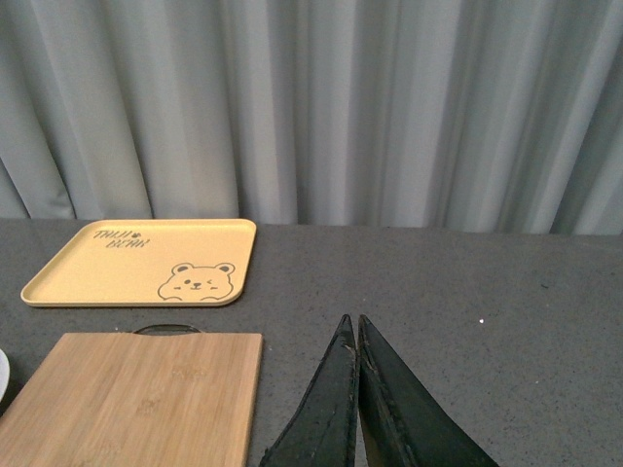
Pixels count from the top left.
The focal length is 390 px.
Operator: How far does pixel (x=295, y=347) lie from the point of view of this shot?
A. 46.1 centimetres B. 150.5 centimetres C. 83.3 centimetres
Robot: A. 46.1 centimetres
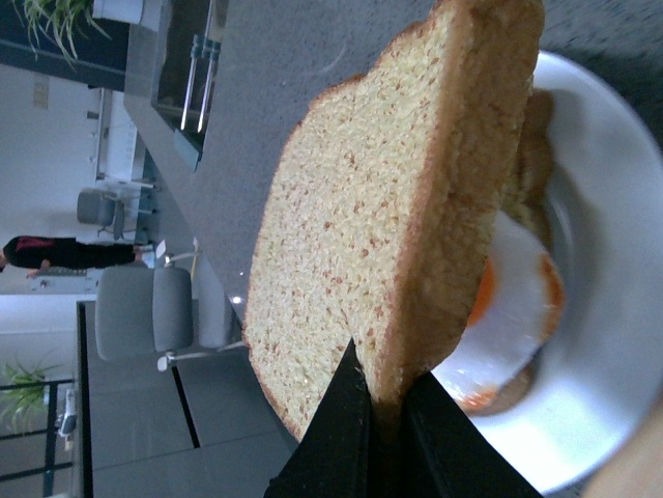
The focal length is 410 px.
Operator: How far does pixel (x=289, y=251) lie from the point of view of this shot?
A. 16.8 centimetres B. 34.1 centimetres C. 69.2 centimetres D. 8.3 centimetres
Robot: A. 16.8 centimetres
